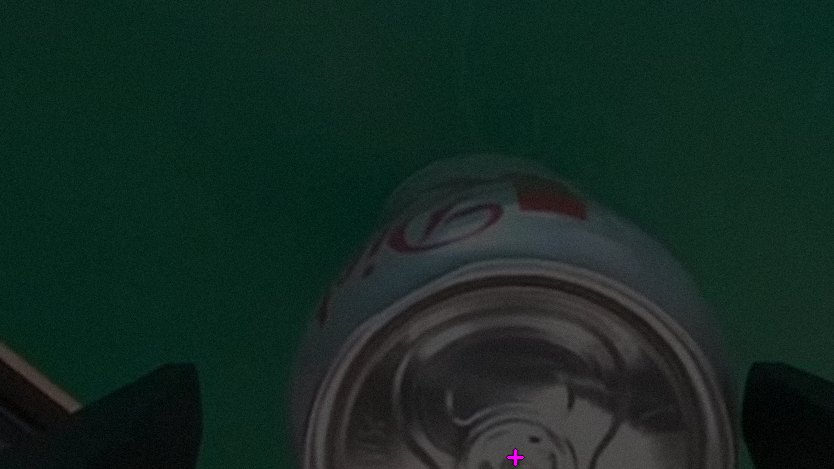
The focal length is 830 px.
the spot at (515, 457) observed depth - 109 millimetres
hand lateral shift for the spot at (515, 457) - 3 millimetres to the right
